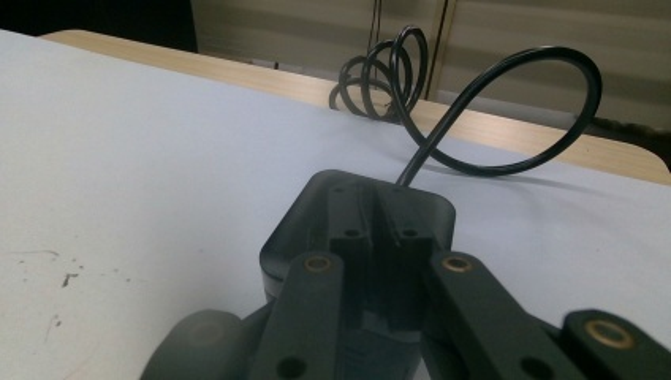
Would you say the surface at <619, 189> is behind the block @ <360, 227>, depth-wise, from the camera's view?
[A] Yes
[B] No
[A]
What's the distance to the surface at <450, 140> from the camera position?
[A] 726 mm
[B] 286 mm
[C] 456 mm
[B]
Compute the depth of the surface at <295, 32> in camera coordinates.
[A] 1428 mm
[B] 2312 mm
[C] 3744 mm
[A]
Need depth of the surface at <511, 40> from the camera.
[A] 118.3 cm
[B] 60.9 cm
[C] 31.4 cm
[A]
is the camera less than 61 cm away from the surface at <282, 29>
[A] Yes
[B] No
[B]
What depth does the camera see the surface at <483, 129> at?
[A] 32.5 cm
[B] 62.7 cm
[A]
